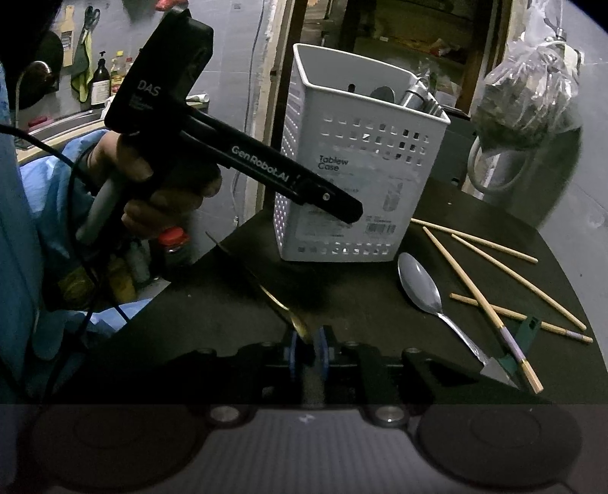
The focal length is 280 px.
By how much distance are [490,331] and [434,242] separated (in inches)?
5.13

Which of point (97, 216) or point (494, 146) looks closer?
point (97, 216)

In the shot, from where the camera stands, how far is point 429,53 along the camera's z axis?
136.4 centimetres

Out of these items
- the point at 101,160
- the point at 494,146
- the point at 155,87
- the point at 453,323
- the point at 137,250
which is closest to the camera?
the point at 155,87

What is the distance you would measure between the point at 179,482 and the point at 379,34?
7.146 feet

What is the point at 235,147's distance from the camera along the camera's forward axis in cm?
13.6

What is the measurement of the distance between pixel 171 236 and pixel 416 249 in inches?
42.89

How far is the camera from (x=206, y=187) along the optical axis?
182 mm

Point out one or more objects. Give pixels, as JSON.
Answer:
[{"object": "light blue sleeve", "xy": [49, 212]}]

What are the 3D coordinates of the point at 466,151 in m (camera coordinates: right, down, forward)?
(0.667, -0.481, 0.983)

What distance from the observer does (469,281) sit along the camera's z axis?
9.70 inches

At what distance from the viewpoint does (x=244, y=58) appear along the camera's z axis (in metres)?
0.736

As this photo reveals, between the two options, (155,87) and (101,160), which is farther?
(101,160)

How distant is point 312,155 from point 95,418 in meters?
0.180

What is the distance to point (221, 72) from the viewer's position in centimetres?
78.6

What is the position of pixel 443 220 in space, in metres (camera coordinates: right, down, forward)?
(0.195, -0.064, 0.371)

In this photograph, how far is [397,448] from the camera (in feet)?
0.138

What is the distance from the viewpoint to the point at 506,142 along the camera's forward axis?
0.411m
